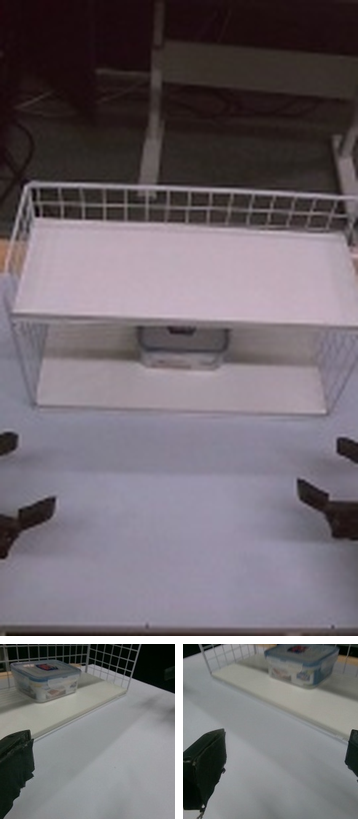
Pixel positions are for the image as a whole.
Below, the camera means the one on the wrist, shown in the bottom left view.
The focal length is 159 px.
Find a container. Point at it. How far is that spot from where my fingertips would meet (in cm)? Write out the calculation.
Where the fingertips would meet: at (108, 742), depth ~ 11.4 cm
Container: at (46, 679), depth ~ 27.5 cm
Ahead = object depth - fingertip depth = 27.5 - 11.4 = 16.1 cm
Right of the fingertips ~ -9.4 cm
Down from the fingertips ~ -9.9 cm
Straight-line distance = sqrt(ahead**2 + right**2 + down**2) = sqrt(16.1**2 + (-9.4)**2 + (-9.9)**2) = 21.1 cm
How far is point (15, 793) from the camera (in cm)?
7.2
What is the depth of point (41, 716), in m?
0.269
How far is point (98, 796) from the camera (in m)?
0.182
